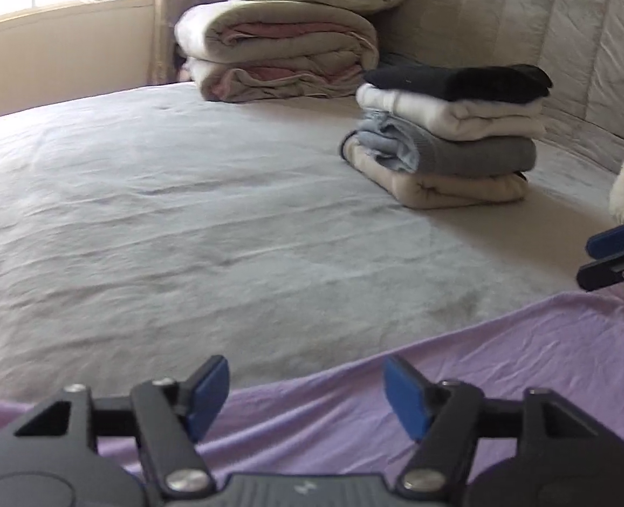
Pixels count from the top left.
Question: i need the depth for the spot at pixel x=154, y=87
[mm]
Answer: 1249

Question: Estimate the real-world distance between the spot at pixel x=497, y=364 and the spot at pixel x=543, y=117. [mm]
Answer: 736

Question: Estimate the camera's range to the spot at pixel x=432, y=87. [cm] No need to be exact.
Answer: 36

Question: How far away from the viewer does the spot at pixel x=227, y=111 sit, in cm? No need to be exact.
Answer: 82

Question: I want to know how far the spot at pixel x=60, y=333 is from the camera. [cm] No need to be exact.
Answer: 22

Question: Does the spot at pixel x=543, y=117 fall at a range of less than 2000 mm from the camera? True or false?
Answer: True.

